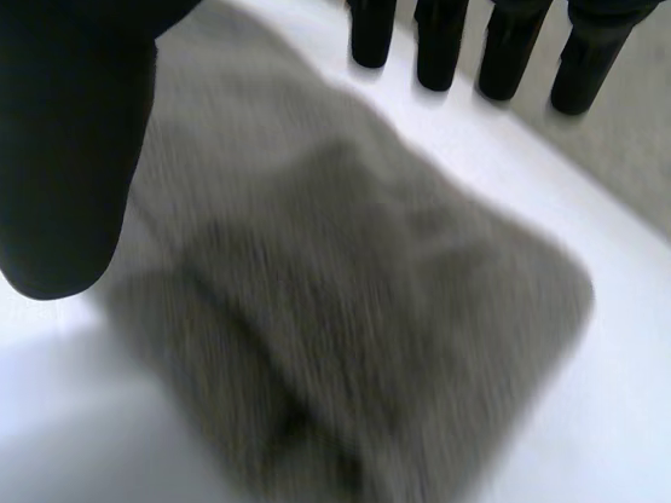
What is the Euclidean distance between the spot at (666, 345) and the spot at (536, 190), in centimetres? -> 19.5 centimetres.
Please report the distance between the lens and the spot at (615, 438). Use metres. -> 0.227 metres.
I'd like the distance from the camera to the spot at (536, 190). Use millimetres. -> 484 millimetres.
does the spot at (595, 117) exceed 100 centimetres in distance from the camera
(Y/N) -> N.
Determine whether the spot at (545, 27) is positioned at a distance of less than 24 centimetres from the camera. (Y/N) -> N.
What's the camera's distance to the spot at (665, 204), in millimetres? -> 544 millimetres.
